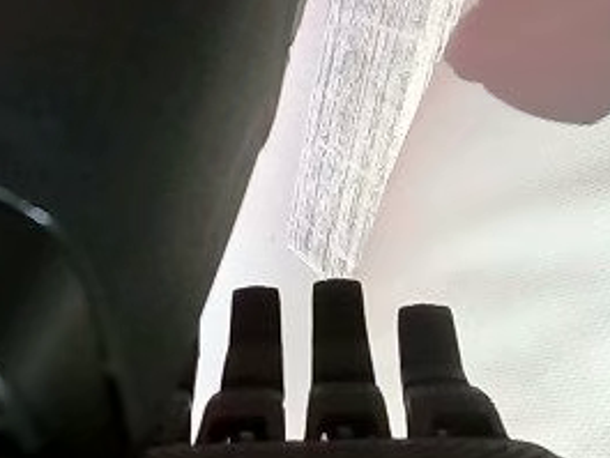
Operator: How far is the spot at pixel 578,63 from me, looking through this camera? No need to be exact. Answer in a sentence.
Robot: I'd say 402 millimeters.
Operator: Can you tell how far the spot at pixel 355,182 is from the camera? No need to be exact. Answer in a sentence.
Robot: It's 1401 millimeters away.
Operator: What's the z-distance of the spot at pixel 537,51 from the camera? No need to be exact. Tell me briefly.
Robot: Roughly 429 millimeters from the viewpoint.
Operator: Which is nearest the camera out of the spot at pixel 507,19 and the spot at pixel 578,256? Answer in a sentence.
Robot: It looks like the spot at pixel 578,256 is nearer.
Operator: What's the distance from my viewpoint to the spot at pixel 344,70? No need to be exact. Tell me briefly.
Robot: Looks like 1426 millimeters.
Operator: Where along the depth axis is the spot at pixel 351,141, counting from the camera? No need to be exact. Answer in a sentence.
Robot: It's about 1405 millimeters away.
